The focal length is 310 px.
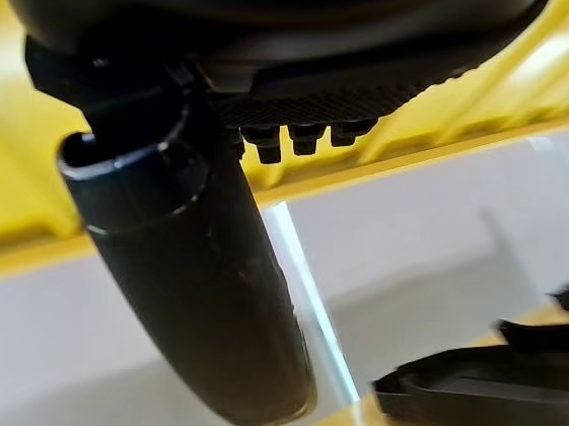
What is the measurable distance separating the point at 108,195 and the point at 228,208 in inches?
0.92

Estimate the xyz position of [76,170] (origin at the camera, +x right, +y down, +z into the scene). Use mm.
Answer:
(-39, -8, 57)

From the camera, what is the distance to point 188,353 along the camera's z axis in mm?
72

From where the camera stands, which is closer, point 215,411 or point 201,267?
point 201,267

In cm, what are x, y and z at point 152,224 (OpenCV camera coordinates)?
(-2.7, 0.2, 6.1)

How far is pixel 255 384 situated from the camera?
0.275ft

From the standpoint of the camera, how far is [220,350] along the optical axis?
0.242ft

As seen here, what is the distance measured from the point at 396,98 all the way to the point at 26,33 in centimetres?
7.5

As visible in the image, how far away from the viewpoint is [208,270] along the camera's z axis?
67 mm

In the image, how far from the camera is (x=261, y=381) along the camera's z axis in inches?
3.32

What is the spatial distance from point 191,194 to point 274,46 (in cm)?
3.3

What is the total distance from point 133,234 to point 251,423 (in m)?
0.076

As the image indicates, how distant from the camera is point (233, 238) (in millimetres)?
68

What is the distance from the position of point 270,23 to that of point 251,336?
68 mm

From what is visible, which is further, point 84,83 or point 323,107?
point 323,107

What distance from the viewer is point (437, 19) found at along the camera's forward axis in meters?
0.059

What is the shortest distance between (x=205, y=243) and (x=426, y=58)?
0.193 feet

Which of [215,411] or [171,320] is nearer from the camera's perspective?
[171,320]

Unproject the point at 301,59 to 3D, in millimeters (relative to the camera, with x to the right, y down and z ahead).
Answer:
(3, -30, 63)

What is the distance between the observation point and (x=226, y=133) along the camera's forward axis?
6.8cm

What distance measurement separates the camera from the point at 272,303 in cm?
7.8
